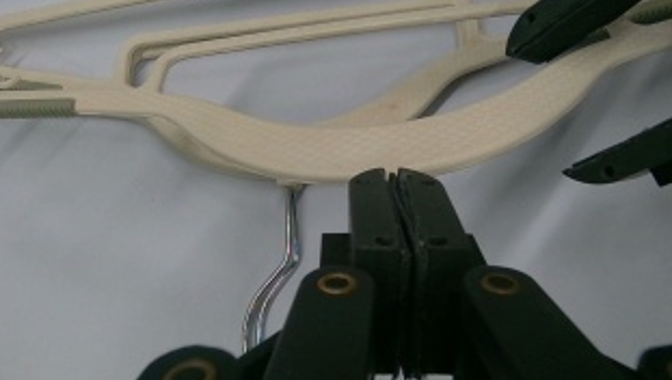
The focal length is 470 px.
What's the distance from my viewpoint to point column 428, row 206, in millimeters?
88 millimeters or so.
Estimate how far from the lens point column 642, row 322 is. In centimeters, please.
I'd say 15.2 centimeters.
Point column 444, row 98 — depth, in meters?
Somewhere near 0.185 meters.
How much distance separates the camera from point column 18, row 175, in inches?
About 8.1 inches.
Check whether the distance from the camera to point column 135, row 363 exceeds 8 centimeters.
yes
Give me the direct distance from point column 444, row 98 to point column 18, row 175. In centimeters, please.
Around 18.6 centimeters, point to point.
